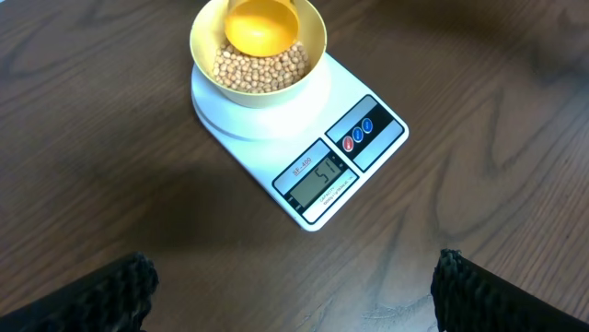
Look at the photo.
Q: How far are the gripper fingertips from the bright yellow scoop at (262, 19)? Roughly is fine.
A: 24 centimeters
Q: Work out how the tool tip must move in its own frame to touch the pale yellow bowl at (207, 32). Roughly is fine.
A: left by 8 centimeters; up by 6 centimeters; forward by 23 centimeters
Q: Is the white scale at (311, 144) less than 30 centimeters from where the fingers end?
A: yep
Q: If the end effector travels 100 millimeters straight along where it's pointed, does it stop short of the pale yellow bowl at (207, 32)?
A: yep
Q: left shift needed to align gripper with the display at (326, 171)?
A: nope
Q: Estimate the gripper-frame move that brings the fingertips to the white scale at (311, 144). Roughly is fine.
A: right by 1 centimeter; down by 4 centimeters; forward by 20 centimeters
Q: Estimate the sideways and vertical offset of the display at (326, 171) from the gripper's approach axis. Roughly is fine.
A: right by 3 centimeters; down by 6 centimeters
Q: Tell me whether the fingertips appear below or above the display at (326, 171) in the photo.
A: below
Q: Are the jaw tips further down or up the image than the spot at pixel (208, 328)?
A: up
